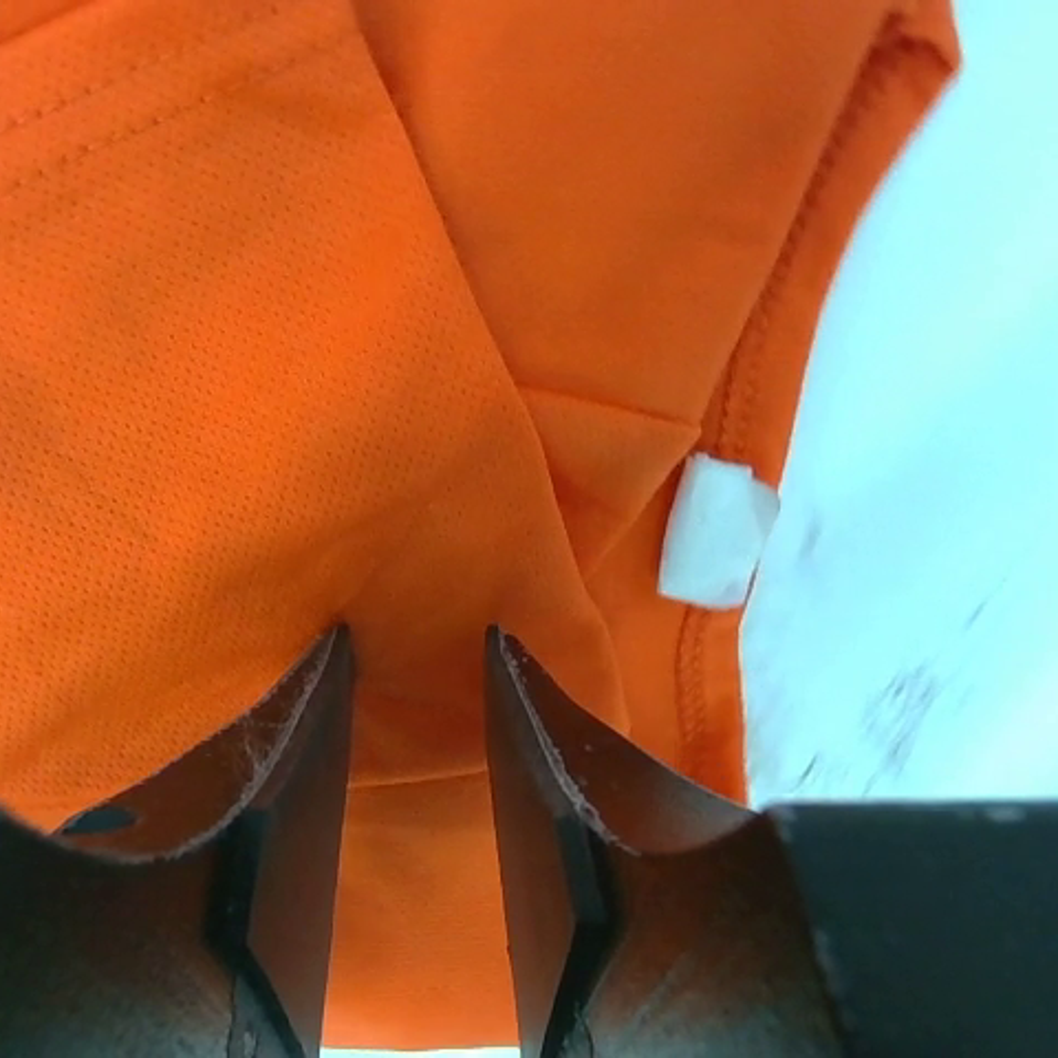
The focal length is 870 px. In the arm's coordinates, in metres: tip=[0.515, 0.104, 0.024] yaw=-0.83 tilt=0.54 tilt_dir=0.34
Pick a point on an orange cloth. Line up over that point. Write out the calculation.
Orange cloth: pixel (173, 336)
Where the gripper would land: (397, 614)
Gap right in the image: about -0.036 m
Gap up in the image: about 0.053 m
Image right, in the arm's axes = (cos(yaw), sin(yaw)) = (cos(-0.83), sin(-0.83)) = (0.675, -0.738)
Image up, in the arm's axes = (-sin(yaw), cos(yaw)) = (0.738, 0.675)
Move = gap right * image right + gap up * image up = -0.036 * (0.675, -0.738) + 0.053 * (0.738, 0.675) = (0.015, 0.062) m
Goal = tip + move = (0.515, 0.104) + (0.015, 0.062) = (0.530, 0.166) m
Distance to move = sqrt(0.015^2 + 0.062^2) = 0.064 m
Lined up to begin with (within 0.02 m)? 0.064 >= 0.02, so no
